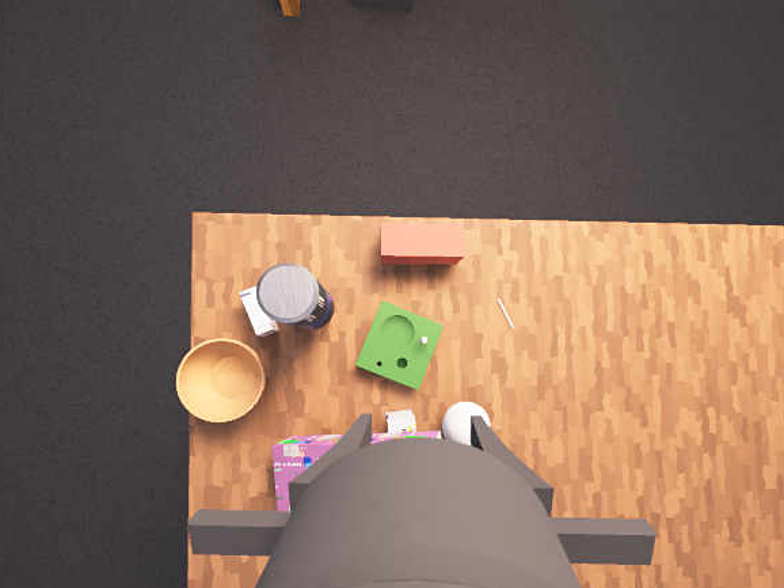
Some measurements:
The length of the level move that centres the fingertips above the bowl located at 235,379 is 18.5 cm.
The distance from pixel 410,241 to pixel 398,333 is 11.1 cm.
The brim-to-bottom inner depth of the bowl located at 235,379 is 3.4 cm.
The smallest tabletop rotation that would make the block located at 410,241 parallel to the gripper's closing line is 2°.
